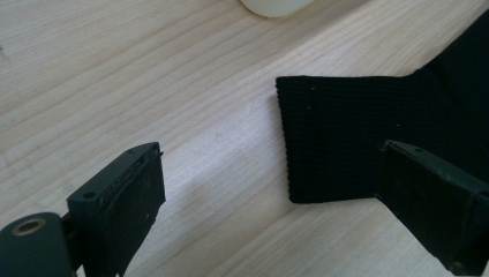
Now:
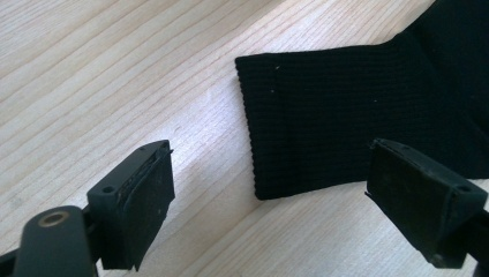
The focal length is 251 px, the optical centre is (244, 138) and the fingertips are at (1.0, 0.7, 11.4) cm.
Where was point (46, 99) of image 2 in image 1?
[106, 99]
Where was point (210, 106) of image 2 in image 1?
[249, 118]
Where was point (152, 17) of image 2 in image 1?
[204, 38]
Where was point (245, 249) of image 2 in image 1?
[273, 253]
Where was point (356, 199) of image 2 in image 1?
[379, 214]
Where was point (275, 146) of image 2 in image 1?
[309, 155]
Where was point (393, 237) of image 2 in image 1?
[415, 254]
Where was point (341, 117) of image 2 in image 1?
[368, 136]
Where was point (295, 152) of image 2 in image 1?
[327, 163]
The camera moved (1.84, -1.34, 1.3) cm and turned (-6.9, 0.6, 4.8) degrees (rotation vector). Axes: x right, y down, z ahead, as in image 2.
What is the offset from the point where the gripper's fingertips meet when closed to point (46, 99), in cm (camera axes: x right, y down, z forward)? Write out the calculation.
In image 1: (106, 99)
Lens distortion: small
With the camera's turn undone = (106, 99) rotated by (6.9, -0.6, -4.8) degrees = (95, 79)
Parallax in x = 95 - 46 = 49 px
Pixels from centre = 95 - 244 = -149 px
Depth = (focal length * move right - pixels from centre * move ahead) / parallax = (251 * 1.84 - (-149) * 1.3) / 49 = (461.84 - (-193.7)) / 49 = 655.54 / 49 = 13.4 cm
Right of the camera = (x - centre x) * depth / focal length = (46 - 244) * 13.4 / 251 = -10.6 cm
Down from the camera = (y - centre y) * depth / focal length = (99 - 138) * 13.4 / 251 = -2.1 cm
Offset = (right, down, depth) - fingertips = (-10.6, -2.1, 13.4) - (1.0, 0.7, 11.4) = (-11.6, -2.8, 2.0) cm
Would the fingertips close on that exact spot? no
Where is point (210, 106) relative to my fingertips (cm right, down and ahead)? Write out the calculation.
In image 1: (249, 118)
Lens distortion: small
With the camera's turn undone = (249, 118) rotated by (6.9, -0.6, -4.8) degrees = (243, 87)
Parallax in x = 243 - 210 = 33 px
Pixels from centre = 243 - 244 = -1 px
Depth = (focal length * move right - pixels from centre * move ahead) / parallax = (251 * 1.84 - (-1) * 1.3) / 33 = (461.84 - (-1.3)) / 33 = 463.14 / 33 = 14.0 cm
Right of the camera = (x - centre x) * depth / focal length = (210 - 244) * 14.0 / 251 = -1.9 cm
Down from the camera = (y - centre y) * depth / focal length = (106 - 138) * 14.0 / 251 = -1.8 cm
Offset = (right, down, depth) - fingertips = (-1.9, -1.8, 14.0) - (1.0, 0.7, 11.4) = (-2.9, -2.5, 2.6) cm
Would the fingertips close on that exact spot? no
